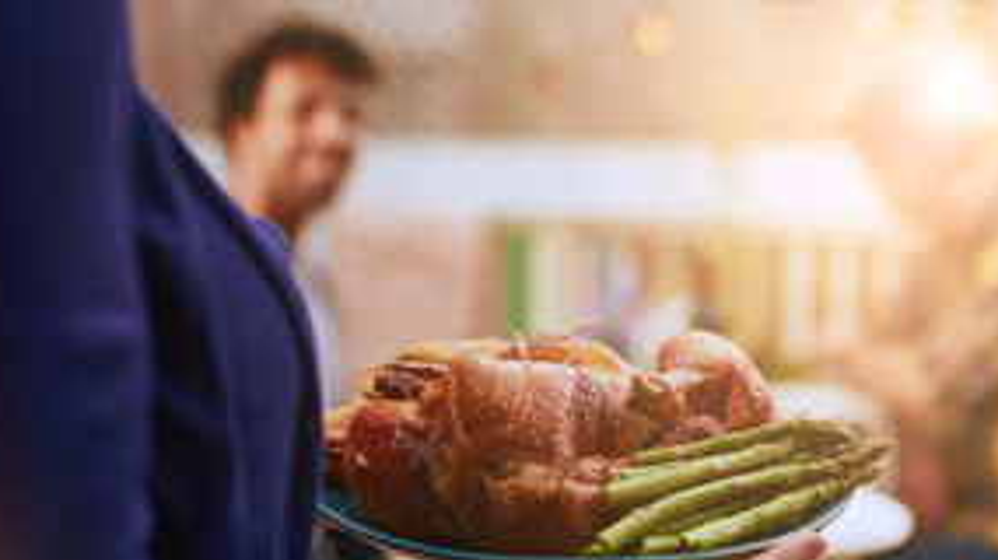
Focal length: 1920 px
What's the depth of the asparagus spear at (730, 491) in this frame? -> It's 89.7 cm away.
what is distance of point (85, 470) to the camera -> 74.1 cm, roughly.
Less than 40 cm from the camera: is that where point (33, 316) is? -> no
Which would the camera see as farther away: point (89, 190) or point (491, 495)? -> Point (491, 495), I'd say.
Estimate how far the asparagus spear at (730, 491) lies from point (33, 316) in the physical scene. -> Looks like 33.5 cm.
